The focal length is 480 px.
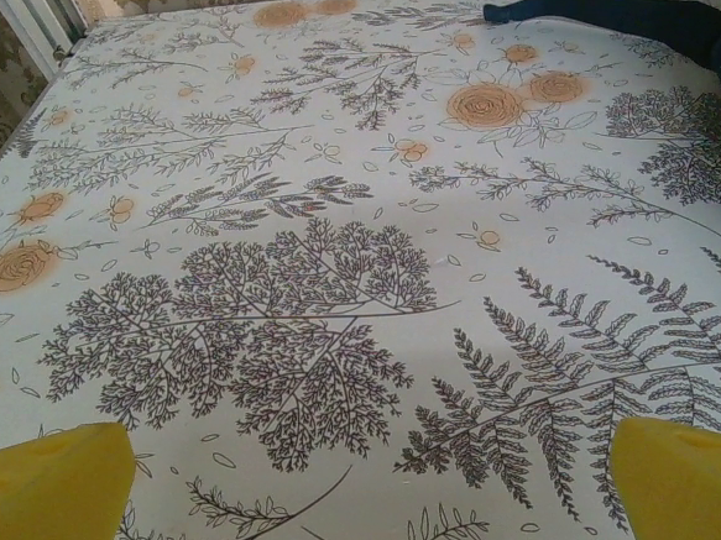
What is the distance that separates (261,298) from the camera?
19.4 centimetres

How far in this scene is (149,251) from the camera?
0.710ft

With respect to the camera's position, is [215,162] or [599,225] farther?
[215,162]

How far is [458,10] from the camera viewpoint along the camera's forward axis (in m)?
0.32

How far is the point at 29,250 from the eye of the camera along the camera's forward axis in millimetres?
225

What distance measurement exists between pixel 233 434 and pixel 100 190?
0.513 ft

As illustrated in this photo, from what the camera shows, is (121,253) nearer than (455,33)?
Yes

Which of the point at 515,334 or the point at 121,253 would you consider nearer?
the point at 515,334

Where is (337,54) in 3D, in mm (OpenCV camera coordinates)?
(-15, -136, 303)

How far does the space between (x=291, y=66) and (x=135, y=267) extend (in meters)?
0.16

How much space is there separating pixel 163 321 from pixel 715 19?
1.015 ft

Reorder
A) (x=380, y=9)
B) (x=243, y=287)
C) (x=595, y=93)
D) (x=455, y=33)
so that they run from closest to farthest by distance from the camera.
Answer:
(x=243, y=287)
(x=595, y=93)
(x=455, y=33)
(x=380, y=9)

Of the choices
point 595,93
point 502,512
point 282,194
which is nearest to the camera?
point 502,512

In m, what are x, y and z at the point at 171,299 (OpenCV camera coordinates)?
(-0.078, 0.012, 0.198)

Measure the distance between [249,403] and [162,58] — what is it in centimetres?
26.5

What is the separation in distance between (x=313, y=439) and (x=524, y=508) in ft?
0.22

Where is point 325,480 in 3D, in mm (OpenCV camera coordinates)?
(-11, 65, 150)

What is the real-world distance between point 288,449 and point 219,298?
7.0cm

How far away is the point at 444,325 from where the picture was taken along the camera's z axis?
178 millimetres

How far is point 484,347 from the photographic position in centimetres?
17.1

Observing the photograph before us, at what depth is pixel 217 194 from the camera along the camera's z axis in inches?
9.23

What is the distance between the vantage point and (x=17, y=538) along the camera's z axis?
66 mm

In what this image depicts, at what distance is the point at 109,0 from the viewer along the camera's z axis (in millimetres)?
403
